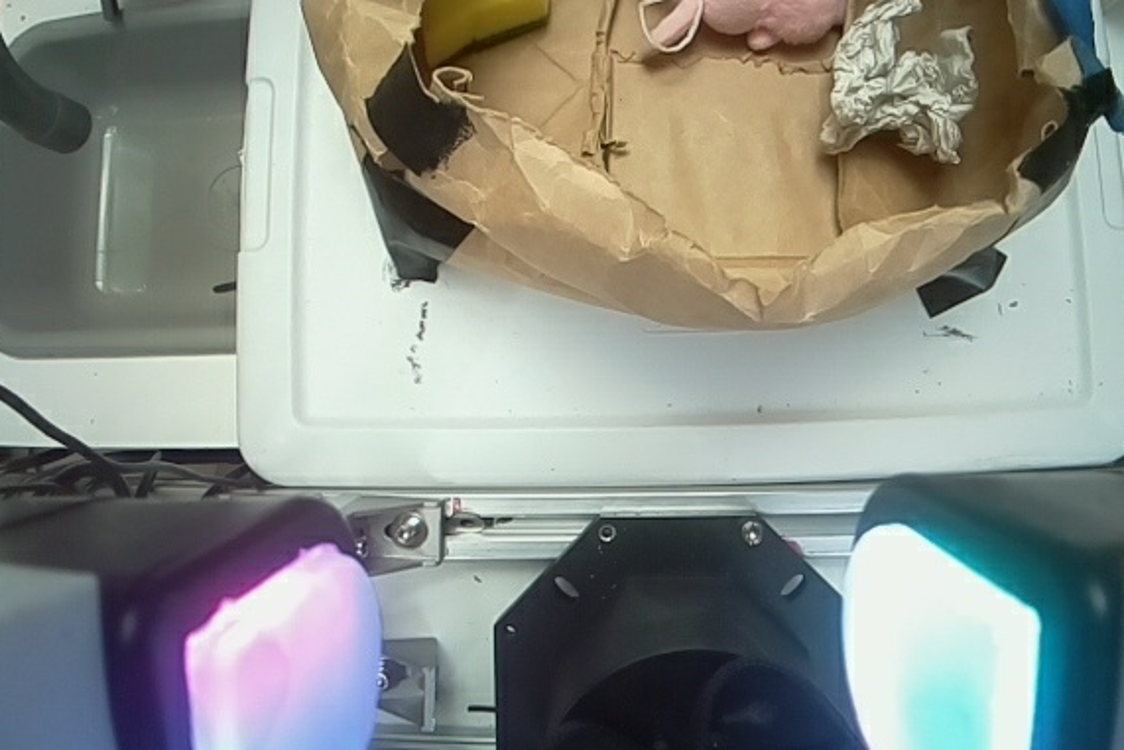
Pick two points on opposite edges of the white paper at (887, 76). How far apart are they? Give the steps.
Real size ≈ 5.7 cm
Edges: (831, 67), (976, 92)
Size in the image = √((976 - 831)² + (92 - 67)²) = 147 px
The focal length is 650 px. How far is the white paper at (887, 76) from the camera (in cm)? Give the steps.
Depth = focal length × real size / size in the image = 650 × 5.7 / 147 = 25.2 cm
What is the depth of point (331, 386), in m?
0.290
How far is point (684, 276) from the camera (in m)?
0.166
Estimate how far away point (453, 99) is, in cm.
16.5
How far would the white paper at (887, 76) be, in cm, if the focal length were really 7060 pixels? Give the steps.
Depth = focal length × real size / size in the image = 7060 × 5.7 / 147 = 273.8 cm
